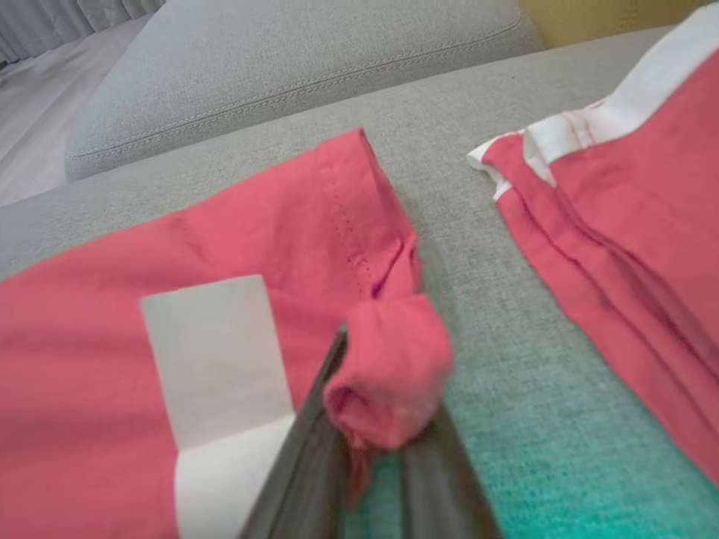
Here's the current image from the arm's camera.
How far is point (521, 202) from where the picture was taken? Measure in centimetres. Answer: 11.8 cm.
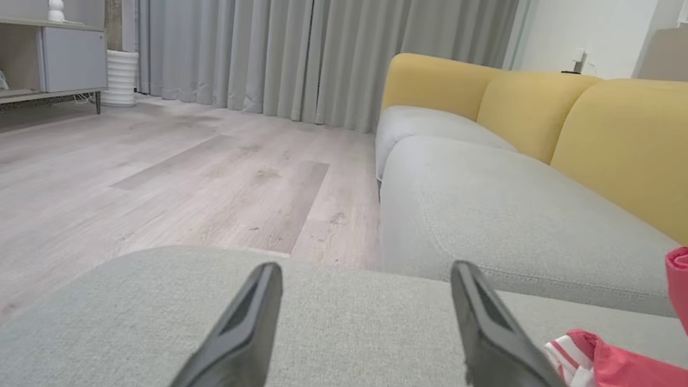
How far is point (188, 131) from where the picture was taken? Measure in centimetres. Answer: 261.9 cm.
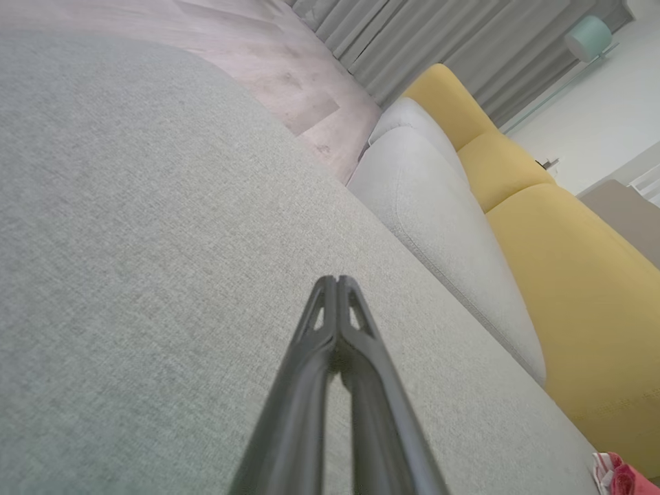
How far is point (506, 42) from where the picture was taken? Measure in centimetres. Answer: 295.5 cm.
